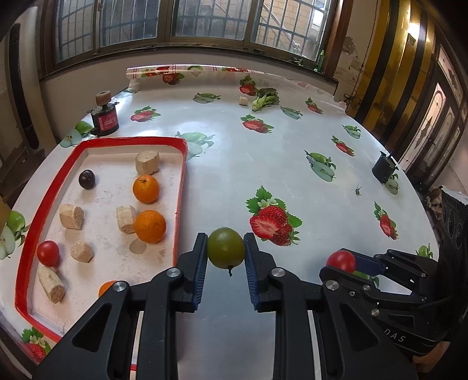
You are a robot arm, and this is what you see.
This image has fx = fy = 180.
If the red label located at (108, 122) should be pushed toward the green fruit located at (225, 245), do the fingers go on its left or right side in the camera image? left
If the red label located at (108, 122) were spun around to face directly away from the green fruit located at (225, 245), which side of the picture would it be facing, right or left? left
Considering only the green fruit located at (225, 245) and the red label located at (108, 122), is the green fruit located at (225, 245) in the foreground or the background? the foreground
